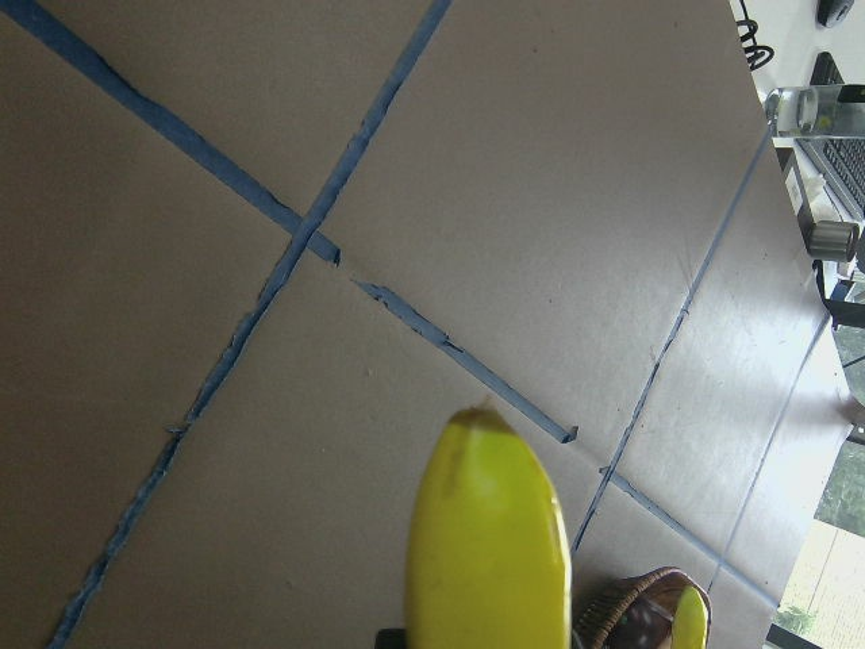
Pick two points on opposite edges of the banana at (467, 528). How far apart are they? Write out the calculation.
Physical span ≈ 4.0 cm
Opposite edges: (411, 528), (562, 528)
Span in the image = 562 - 411 = 151 px
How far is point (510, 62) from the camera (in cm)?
38.2
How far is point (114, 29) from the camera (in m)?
0.237
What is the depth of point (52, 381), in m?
0.248
